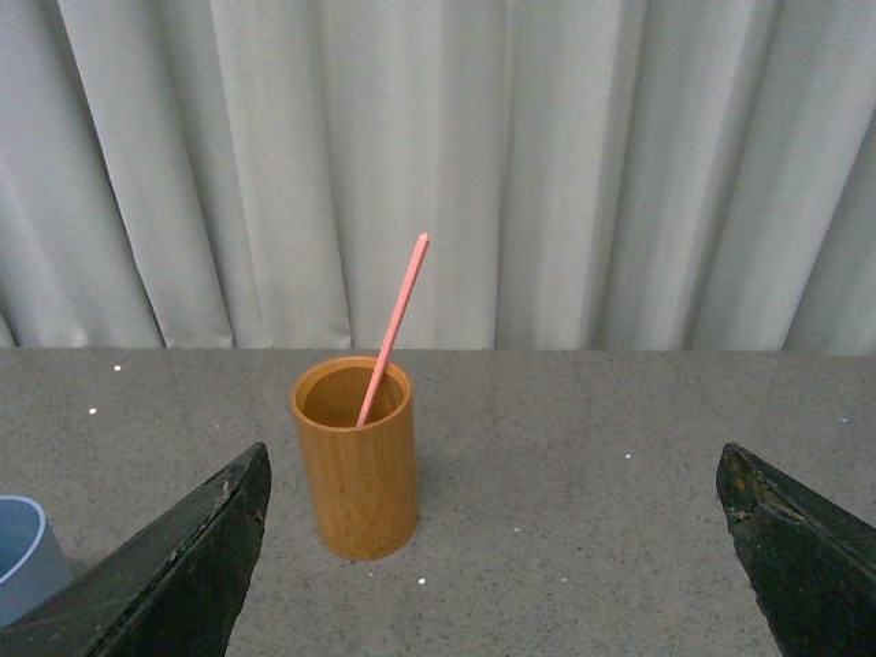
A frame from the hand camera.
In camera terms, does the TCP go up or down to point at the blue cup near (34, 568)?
down
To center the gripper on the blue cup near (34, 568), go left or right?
left
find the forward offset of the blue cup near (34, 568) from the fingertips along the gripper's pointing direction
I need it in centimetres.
11.7
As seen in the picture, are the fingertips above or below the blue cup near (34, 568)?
above
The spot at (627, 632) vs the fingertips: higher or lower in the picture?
lower
